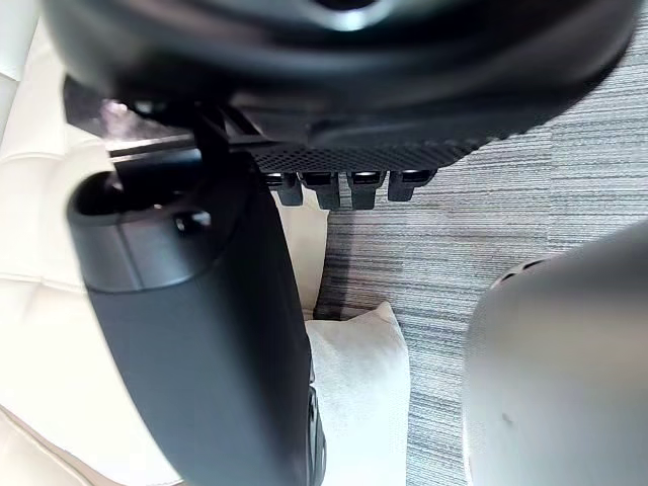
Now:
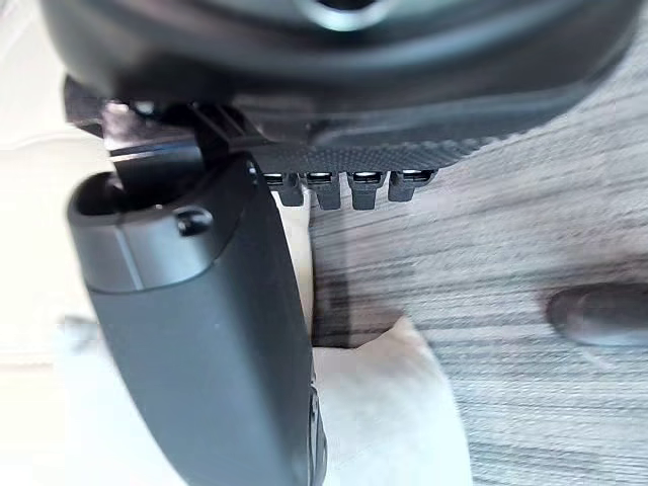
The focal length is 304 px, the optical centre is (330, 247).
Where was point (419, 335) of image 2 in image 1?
[394, 317]
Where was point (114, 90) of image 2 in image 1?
on the gripper
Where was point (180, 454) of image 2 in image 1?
on the gripper
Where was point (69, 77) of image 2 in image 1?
on the gripper
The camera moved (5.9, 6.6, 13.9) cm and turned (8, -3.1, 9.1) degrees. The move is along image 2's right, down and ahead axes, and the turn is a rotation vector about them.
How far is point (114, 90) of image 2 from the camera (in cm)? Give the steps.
In image 1: it moves with the camera, so can't triangulate
Depth ≈ 4.9 cm
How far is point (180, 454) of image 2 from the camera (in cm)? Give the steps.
In image 1: it moves with the camera, so can't triangulate
Depth ≈ 6.3 cm
